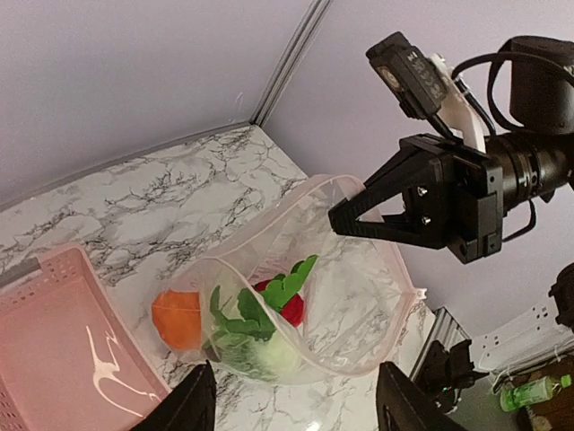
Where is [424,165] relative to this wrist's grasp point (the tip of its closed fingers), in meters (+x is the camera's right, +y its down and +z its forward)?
(0.081, -0.088, 0.081)

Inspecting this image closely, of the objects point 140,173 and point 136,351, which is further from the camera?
point 140,173

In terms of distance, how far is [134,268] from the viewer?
43.1 cm

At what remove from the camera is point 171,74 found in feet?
1.61

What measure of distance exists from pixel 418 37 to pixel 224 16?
0.39 meters

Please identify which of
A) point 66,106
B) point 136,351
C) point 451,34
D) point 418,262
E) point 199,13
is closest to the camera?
point 136,351

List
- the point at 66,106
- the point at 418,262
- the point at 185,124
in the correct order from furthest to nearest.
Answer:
the point at 418,262 > the point at 185,124 > the point at 66,106

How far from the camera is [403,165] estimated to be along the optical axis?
18.9cm

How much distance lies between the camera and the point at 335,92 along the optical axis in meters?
0.67

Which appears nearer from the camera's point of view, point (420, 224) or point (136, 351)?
point (420, 224)

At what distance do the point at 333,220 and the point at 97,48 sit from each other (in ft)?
1.41

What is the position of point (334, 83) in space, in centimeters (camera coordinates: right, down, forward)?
(10.1, -32.9, 66.5)

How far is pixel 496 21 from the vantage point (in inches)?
15.67

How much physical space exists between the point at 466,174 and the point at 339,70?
0.58 meters

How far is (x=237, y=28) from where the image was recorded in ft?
1.67

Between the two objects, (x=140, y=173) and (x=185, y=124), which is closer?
(x=140, y=173)

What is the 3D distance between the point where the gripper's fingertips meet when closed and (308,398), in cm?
41.1

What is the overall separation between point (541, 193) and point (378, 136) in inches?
20.20

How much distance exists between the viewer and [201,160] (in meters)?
0.63

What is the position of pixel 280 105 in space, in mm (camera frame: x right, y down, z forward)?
(-34, -315, 783)

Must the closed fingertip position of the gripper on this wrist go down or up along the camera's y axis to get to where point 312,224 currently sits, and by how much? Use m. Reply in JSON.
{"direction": "up", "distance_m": 0.051}

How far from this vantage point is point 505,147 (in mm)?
175

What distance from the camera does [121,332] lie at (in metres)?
0.33

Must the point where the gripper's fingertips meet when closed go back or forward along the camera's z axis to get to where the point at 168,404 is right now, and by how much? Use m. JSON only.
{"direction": "back", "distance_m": 0.027}

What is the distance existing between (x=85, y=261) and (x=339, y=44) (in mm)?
661

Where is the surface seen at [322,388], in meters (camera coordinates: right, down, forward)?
(0.050, 0.278, 0.452)

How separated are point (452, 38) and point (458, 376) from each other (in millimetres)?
650
